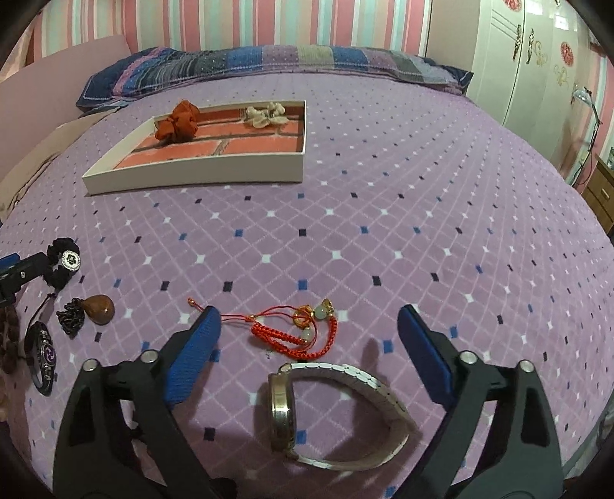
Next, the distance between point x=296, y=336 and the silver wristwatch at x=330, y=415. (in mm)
Just about 54 mm.
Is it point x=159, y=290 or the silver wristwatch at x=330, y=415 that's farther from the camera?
It's point x=159, y=290.
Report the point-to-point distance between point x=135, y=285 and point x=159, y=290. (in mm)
They're about 28 mm apart.
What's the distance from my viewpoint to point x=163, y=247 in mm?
Around 184 mm.
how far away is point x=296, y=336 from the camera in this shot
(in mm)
Around 139 mm.
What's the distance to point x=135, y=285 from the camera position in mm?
Roughly 156 mm.
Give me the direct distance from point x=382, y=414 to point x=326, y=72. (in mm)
It comes to 1164 mm.
